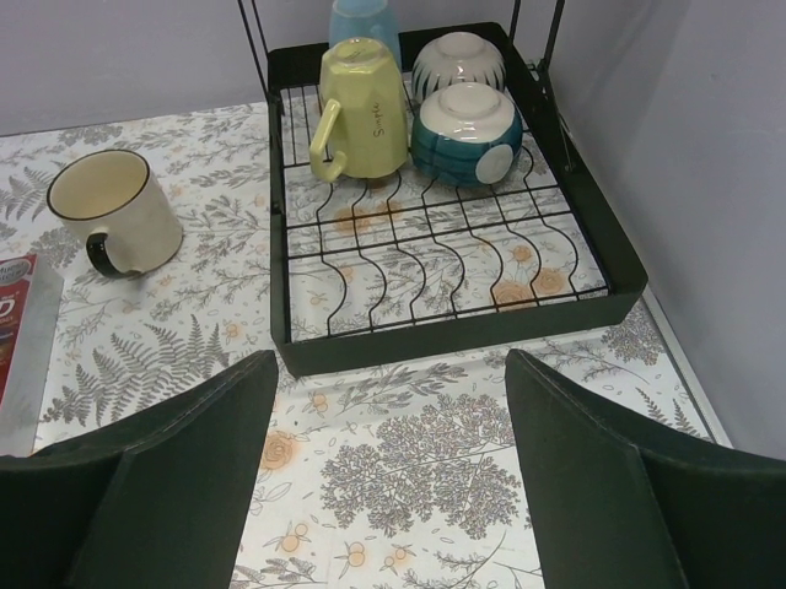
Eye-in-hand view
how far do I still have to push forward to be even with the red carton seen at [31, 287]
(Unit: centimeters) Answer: 19.7 centimeters
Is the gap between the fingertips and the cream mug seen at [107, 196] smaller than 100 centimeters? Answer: Yep
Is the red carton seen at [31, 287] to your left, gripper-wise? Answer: Yep
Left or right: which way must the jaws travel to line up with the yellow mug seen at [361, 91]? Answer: Left
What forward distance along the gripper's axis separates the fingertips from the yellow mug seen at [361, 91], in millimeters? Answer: 332 millimeters
